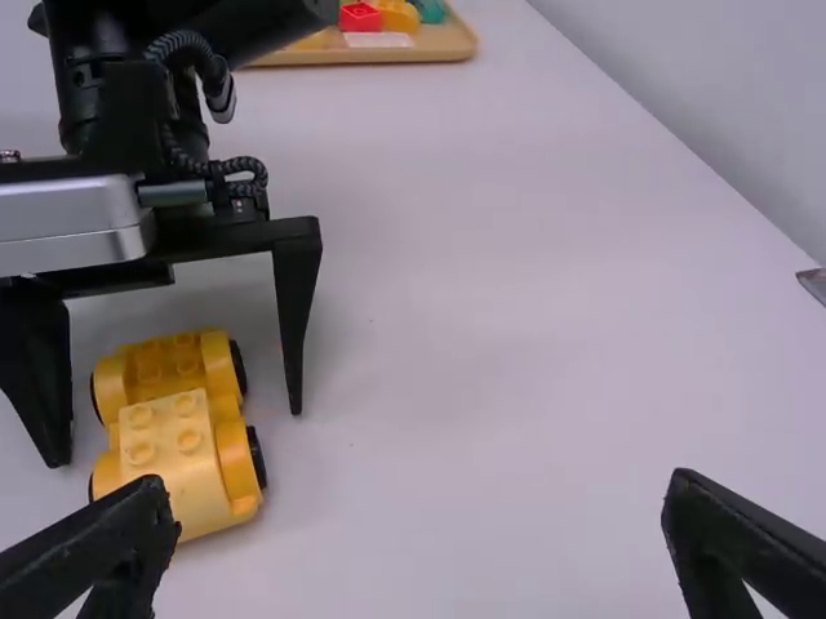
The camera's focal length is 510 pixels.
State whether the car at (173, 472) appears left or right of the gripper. left
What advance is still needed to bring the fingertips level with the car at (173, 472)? 2.6 in
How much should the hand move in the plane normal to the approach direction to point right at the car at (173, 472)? left: 3.4 in, down: 2.2 in
